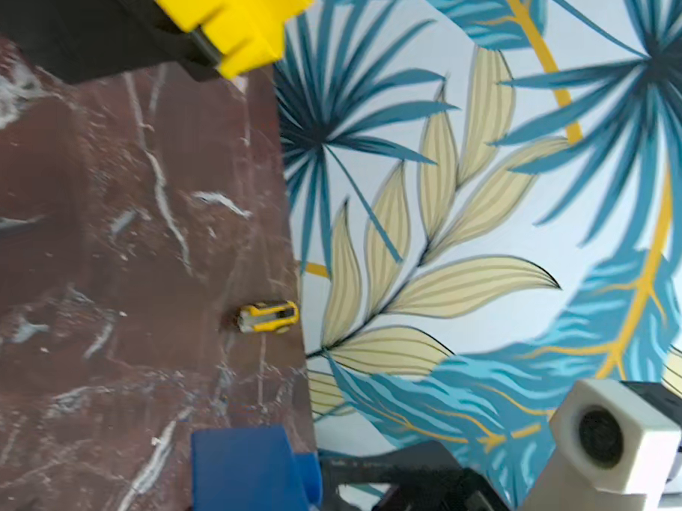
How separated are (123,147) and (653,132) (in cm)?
59.6

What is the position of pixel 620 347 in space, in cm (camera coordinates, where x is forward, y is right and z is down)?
(67.6, 33.3, 10.4)

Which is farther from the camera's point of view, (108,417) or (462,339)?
(462,339)

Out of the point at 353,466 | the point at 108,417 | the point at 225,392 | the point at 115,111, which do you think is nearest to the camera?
the point at 353,466

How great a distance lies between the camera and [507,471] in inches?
28.80

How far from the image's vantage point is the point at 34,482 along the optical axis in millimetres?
275

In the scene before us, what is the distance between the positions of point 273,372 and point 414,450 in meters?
0.393

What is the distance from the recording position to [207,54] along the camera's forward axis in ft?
0.839

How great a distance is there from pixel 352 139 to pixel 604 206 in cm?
32.7

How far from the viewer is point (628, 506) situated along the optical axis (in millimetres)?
202

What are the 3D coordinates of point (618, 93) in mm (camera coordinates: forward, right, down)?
(648, 322, -181)

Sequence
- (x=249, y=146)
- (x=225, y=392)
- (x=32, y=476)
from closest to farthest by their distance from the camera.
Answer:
(x=32, y=476)
(x=225, y=392)
(x=249, y=146)

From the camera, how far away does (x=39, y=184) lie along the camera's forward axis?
0.292m

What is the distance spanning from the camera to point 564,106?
2.176 feet

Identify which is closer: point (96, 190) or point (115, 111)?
point (96, 190)

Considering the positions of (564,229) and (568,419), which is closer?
(568,419)

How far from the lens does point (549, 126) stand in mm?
670

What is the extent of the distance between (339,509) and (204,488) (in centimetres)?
2.5

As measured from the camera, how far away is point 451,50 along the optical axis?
69.1 cm

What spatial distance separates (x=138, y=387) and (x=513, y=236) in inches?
20.03

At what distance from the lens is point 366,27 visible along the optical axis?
718mm

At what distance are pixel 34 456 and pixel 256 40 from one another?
10.15 inches

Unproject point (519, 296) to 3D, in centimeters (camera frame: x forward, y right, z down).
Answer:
(70.0, 22.6, 4.9)
